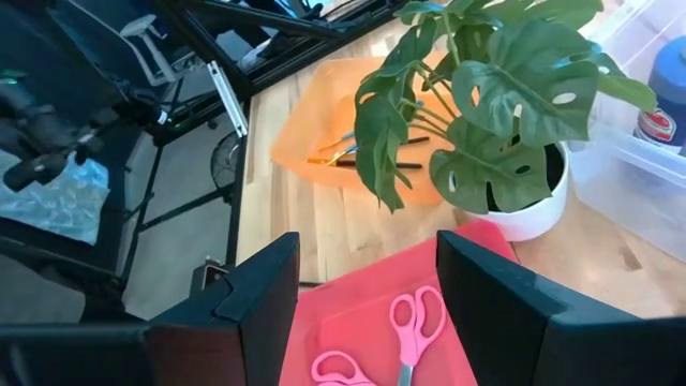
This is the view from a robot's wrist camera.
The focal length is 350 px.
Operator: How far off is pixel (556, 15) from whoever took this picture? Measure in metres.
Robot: 0.230
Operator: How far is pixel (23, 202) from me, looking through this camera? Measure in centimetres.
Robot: 185.4
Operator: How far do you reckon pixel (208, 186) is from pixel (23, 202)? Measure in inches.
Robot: 37.1
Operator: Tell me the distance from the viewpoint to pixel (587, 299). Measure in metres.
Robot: 0.065
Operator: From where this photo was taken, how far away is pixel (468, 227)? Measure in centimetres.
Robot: 30.6
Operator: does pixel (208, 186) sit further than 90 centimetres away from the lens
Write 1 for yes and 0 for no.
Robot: 1
